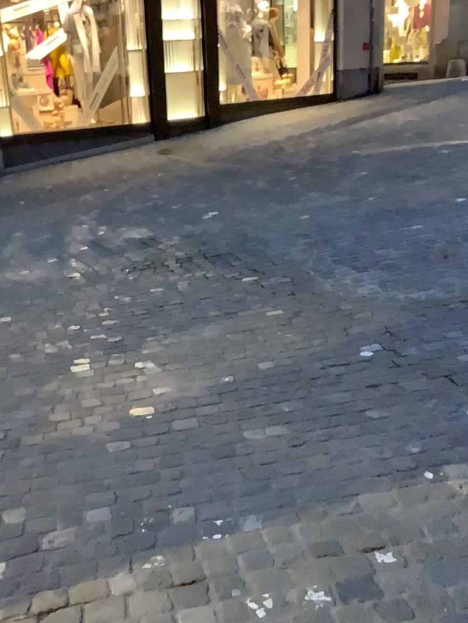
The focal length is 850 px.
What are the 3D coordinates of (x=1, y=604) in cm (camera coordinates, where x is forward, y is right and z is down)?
(219, -62, 78)

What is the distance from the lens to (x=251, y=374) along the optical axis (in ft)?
12.1

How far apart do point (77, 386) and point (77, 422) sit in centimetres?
42

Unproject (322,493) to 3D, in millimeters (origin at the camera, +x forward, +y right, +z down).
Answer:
(2621, 274, 565)

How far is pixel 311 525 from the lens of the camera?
8.01 feet

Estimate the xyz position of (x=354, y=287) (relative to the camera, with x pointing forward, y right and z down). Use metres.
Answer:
(4.88, 0.68, -0.13)

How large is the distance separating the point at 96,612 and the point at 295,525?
0.64 m

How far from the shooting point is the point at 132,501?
269 cm

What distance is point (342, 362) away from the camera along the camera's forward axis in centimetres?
373

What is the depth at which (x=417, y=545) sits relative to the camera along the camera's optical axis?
228cm

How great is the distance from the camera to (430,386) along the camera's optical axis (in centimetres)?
336

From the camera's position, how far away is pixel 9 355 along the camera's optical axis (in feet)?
14.3

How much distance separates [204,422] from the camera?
3.25 metres

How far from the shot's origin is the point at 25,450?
3166mm
